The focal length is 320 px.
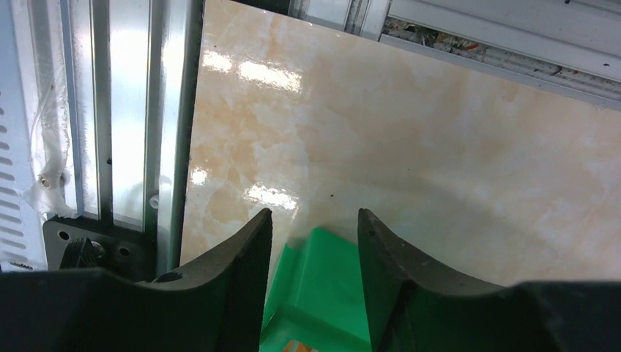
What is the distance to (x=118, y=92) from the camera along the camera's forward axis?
0.557ft

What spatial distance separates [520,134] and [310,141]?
104 millimetres

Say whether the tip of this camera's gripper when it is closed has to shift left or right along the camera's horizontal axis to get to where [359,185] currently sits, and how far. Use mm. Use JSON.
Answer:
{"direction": "right", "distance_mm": 24}

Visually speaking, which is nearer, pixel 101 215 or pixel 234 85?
pixel 234 85

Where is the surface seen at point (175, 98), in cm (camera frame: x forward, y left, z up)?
(16.8, 7.5, 4.1)

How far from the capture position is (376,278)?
10.4 cm

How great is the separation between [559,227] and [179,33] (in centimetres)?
22.3

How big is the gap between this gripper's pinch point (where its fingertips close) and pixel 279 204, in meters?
0.042

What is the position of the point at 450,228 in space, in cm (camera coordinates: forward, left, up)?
(17.9, -7.7, -3.0)

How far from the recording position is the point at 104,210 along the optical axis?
0.669 ft

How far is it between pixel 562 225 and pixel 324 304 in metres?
0.138

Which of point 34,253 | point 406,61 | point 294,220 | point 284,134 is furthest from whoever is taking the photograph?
point 34,253

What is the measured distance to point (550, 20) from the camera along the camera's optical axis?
0.151 metres

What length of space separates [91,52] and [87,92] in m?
0.022

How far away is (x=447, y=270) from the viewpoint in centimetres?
7.9

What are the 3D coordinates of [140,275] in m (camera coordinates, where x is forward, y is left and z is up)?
(0.210, 0.117, -0.066)

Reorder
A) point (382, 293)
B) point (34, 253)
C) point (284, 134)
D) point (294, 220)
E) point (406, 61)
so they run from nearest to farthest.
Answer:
point (382, 293) < point (406, 61) < point (284, 134) < point (294, 220) < point (34, 253)

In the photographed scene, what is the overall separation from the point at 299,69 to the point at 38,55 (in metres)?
0.137

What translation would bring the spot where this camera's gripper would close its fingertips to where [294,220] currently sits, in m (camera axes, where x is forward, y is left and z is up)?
(0.040, 0.013, -0.007)

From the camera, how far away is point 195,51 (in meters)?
0.160

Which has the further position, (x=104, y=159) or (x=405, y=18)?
(x=104, y=159)

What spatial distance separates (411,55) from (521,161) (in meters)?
0.078

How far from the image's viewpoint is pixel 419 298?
0.062 metres

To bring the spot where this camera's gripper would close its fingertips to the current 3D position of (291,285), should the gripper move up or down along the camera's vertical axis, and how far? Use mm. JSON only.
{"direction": "down", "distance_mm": 33}

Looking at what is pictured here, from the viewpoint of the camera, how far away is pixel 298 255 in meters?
0.187

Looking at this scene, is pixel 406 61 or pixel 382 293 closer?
pixel 382 293

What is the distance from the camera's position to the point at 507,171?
162 mm
